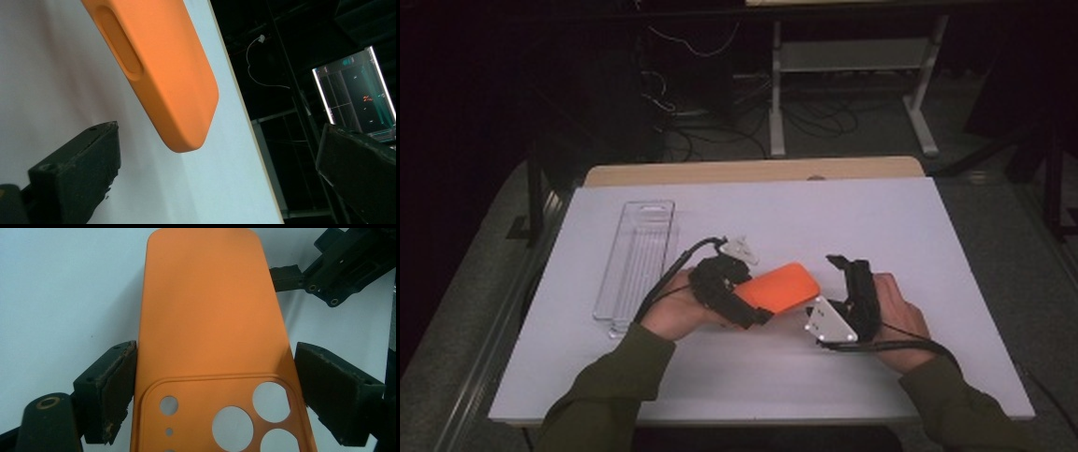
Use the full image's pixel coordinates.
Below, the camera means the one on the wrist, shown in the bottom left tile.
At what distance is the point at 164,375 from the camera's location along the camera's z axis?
0.281 feet

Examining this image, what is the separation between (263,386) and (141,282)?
0.494 ft

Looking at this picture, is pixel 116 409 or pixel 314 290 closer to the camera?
pixel 116 409

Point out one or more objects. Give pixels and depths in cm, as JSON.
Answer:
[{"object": "orange phone case", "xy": [205, 321], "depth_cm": 9.6}]

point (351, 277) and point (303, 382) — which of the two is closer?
point (303, 382)

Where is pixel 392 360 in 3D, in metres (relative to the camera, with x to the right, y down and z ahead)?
(0.194, 0.021, 0.201)

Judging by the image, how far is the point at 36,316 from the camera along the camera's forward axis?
177 millimetres

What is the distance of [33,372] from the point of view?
160 mm

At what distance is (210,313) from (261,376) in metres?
0.04

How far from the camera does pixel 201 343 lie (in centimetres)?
9.1

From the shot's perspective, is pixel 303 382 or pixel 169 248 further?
pixel 169 248

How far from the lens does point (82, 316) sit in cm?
18.1

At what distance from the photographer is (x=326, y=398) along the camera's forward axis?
7.4cm

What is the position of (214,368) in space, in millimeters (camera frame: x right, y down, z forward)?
(7, 12, 87)

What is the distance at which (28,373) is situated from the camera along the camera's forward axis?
0.524 ft

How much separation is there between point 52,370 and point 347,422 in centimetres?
19.2

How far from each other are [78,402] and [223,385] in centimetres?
5.2

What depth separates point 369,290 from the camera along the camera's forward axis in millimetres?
227
